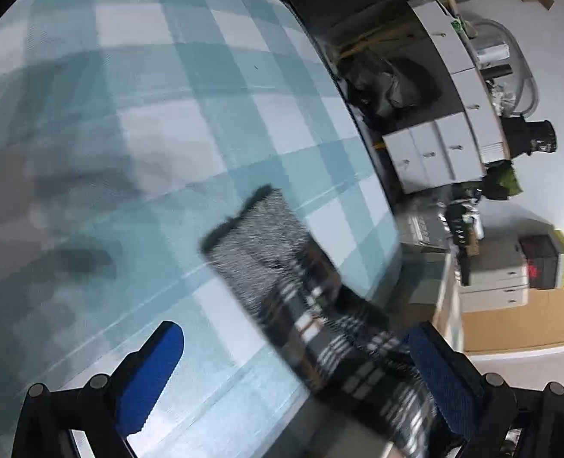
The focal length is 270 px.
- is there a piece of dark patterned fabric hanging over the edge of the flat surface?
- yes, there is
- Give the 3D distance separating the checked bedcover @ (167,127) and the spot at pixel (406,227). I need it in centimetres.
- ~112.5 cm
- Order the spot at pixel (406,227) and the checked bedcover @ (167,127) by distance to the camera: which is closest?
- the checked bedcover @ (167,127)
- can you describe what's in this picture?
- a tilted view of a room with a blue and white checked cover, a dark patterned cloth draped over its edge, blue-tipped gripper fingers at the bottom, and white drawers with assorted clutter in the background.
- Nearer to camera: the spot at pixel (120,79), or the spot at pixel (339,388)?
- the spot at pixel (120,79)
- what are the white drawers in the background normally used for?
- they're normally used for storing things like clothes or small belongings.
